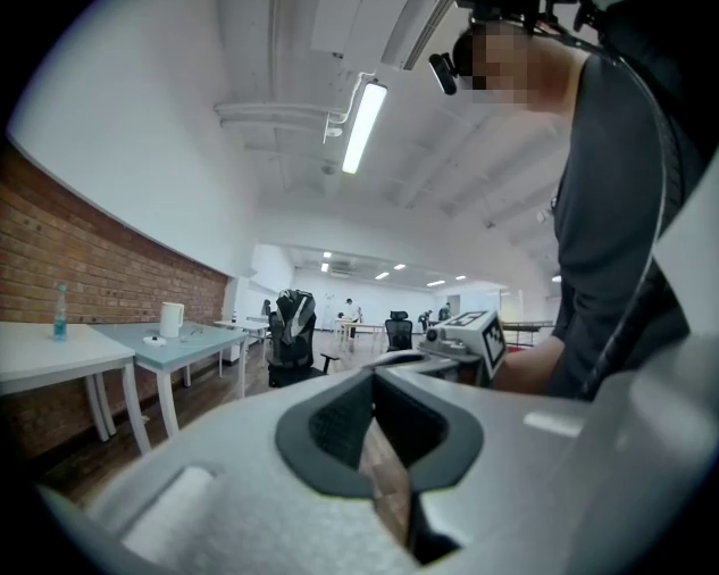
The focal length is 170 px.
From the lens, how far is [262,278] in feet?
12.50

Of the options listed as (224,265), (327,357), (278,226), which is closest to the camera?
(327,357)

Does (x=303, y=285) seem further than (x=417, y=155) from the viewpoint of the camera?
Yes

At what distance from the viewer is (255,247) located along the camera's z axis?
99.55 inches

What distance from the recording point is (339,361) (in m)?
3.40

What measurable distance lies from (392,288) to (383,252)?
7.330ft

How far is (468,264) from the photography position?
12.310ft

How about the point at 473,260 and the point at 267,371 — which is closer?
the point at 267,371

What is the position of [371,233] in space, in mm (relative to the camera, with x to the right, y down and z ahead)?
(238, -1037, 3170)

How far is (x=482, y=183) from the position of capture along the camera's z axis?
2.43 metres

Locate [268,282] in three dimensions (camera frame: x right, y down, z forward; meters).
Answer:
(-2.429, -0.129, 4.270)

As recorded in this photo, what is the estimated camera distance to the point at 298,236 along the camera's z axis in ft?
9.19

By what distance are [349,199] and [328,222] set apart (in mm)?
670

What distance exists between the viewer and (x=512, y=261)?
4.26 meters

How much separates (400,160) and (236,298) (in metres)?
3.34

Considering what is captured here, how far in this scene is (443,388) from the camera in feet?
0.25

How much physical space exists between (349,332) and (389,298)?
5.233 feet

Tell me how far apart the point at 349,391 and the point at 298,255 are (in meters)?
5.07

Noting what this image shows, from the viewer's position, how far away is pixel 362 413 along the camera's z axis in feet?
0.28

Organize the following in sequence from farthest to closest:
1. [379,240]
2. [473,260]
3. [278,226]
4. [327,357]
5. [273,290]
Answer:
[273,290]
[473,260]
[379,240]
[278,226]
[327,357]

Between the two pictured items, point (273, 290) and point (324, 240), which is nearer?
point (324, 240)

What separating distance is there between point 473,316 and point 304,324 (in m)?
1.65

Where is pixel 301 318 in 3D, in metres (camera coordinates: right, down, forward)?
(-0.575, 0.311, 1.639)
